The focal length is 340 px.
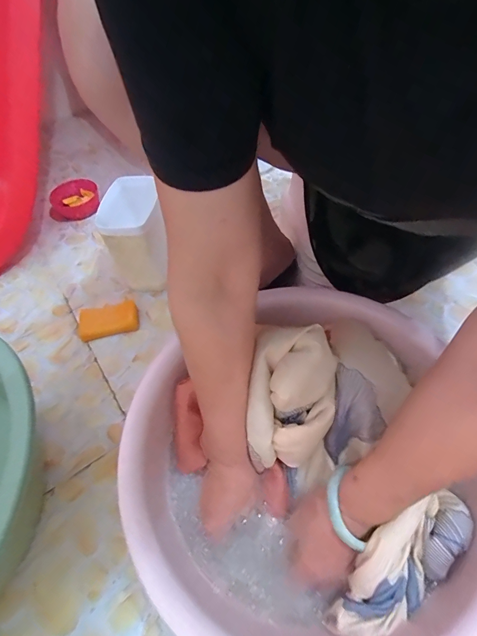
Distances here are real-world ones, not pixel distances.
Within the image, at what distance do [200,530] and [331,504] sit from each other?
0.147 m

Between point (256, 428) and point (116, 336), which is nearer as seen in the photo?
point (256, 428)

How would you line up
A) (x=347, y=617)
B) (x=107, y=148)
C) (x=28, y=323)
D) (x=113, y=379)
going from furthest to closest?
1. (x=107, y=148)
2. (x=28, y=323)
3. (x=113, y=379)
4. (x=347, y=617)

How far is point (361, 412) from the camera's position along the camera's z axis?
1.176 feet

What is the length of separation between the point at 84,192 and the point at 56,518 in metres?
0.747

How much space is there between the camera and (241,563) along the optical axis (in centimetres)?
35.7

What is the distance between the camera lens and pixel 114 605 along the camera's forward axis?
395mm

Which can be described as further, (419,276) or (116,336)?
(116,336)

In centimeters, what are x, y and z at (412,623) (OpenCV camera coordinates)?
(15.7, 27.5, 30.4)

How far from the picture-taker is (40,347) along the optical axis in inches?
24.18

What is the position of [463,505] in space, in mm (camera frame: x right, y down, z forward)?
(221, 184, 331)

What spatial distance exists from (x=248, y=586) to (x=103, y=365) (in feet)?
1.306

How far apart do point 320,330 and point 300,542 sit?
22.6cm

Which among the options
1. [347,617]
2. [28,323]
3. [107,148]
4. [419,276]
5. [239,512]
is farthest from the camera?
[107,148]

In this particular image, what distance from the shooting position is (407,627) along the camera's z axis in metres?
0.304

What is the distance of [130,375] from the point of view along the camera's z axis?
57.3cm

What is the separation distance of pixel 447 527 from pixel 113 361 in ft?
1.696

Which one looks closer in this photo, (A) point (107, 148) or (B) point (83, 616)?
(B) point (83, 616)

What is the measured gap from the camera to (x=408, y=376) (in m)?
0.389

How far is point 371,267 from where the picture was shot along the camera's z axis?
0.475m

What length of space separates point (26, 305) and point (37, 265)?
0.369ft

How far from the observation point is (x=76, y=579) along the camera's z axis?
0.411 meters

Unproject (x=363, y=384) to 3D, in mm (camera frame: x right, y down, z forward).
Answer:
(135, 72, 364)
